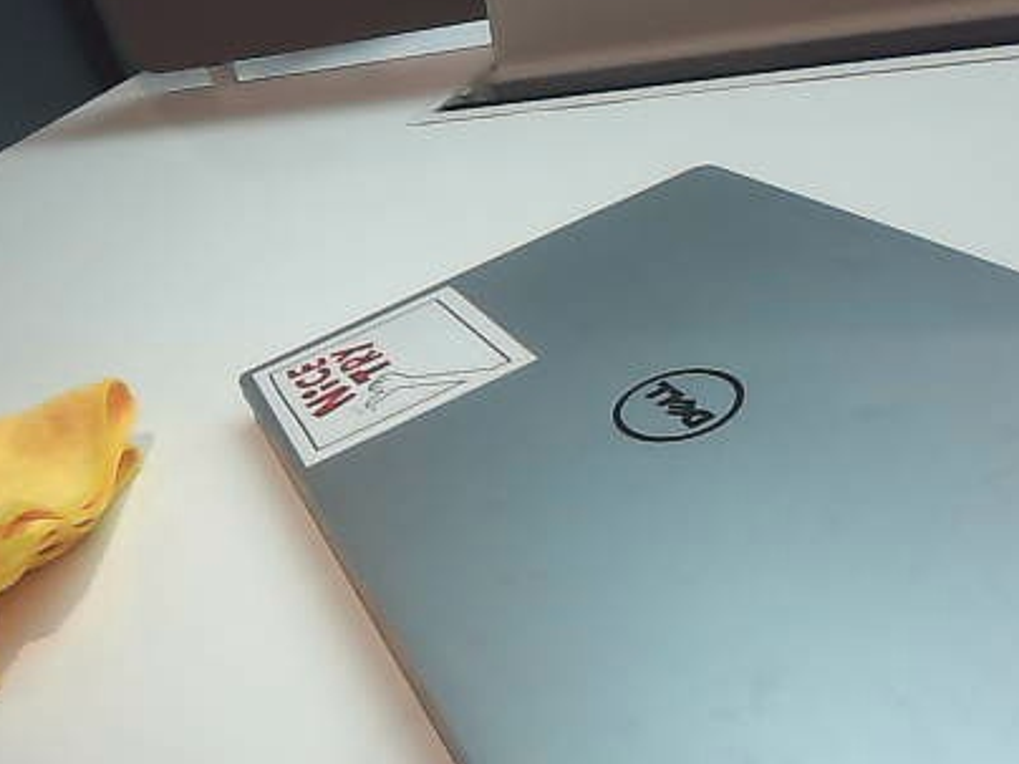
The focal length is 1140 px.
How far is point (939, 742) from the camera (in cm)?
22.8
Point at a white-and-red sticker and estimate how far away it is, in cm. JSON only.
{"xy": [422, 356], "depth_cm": 43.4}
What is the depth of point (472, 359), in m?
0.419
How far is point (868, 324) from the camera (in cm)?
36.1
